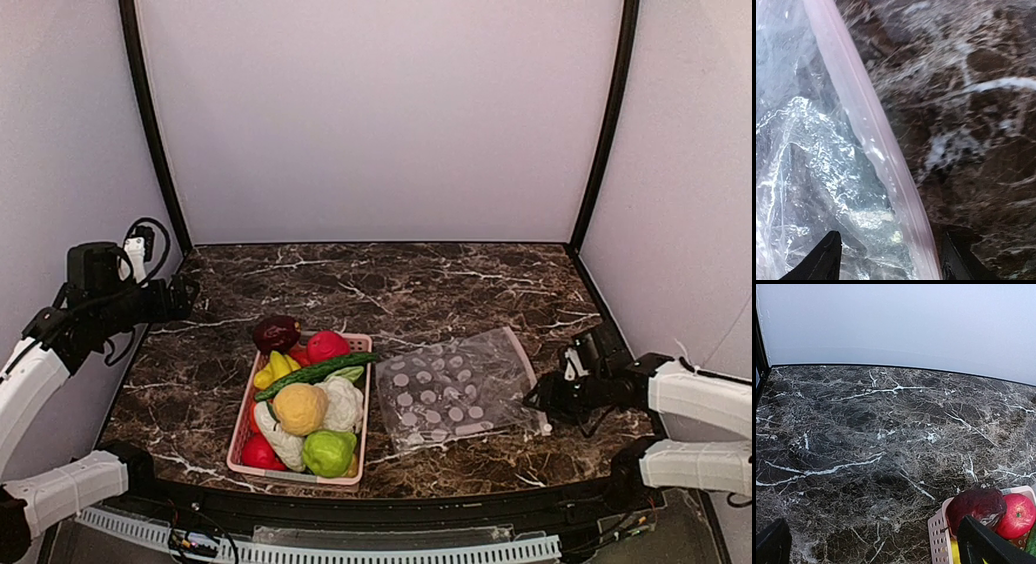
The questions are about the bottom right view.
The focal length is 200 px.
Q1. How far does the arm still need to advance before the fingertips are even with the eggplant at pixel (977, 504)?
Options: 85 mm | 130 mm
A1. 85 mm

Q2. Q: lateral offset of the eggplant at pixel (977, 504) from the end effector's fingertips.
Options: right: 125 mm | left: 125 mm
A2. right: 125 mm

